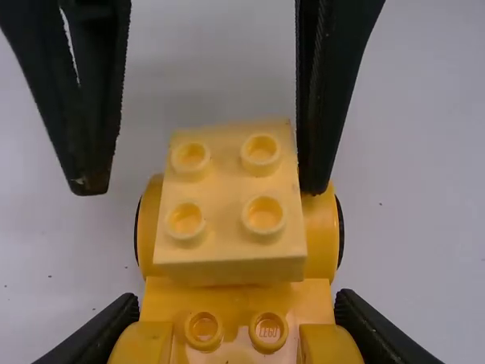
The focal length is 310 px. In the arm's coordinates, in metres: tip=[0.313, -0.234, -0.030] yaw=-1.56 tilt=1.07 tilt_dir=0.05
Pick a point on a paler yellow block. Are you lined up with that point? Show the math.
Paler yellow block: at (232, 205)
Where the gripper would land, going straight down: (236, 309)
Error right in the picture ≈ 0.002 m
Error up in the picture ≈ 0.012 m
Picture right, in the arm's axes = (cos(yaw), sin(yaw)) = (cos(-1.56), sin(-1.56)) = (0.011, -1.000)
Picture up, in the arm's axes = (-sin(yaw), cos(yaw)) = (1.000, 0.011)
Move = error right × picture right + error up × picture up = 0.002 × (0.011, -1.000) + 0.012 × (1.000, 0.011) = (0.012, -0.002) m
Goal = tip + move = (0.313, -0.234) + (0.012, -0.002) = (0.325, -0.236) m
Length of the move = √(0.012² + (-0.002)²) = 0.012 m
Lined up (within 0.02 m)? 0.012 < 0.02, so yes
